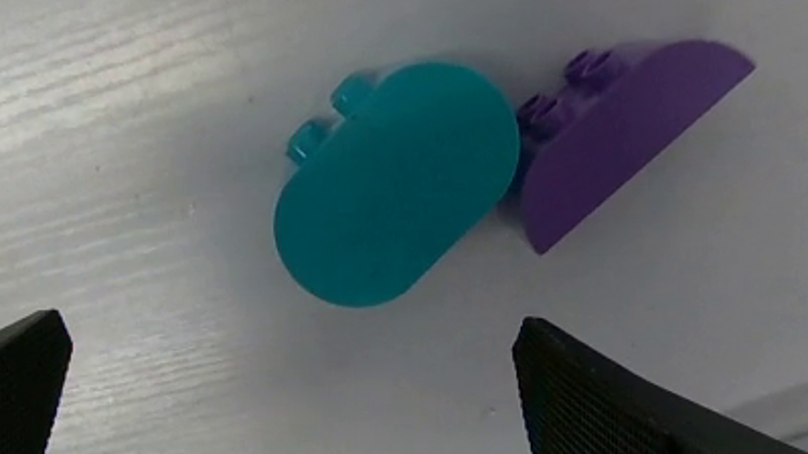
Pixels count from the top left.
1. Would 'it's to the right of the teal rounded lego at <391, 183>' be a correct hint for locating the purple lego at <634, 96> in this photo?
Yes.
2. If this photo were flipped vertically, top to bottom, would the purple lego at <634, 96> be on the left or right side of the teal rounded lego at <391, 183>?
Right.
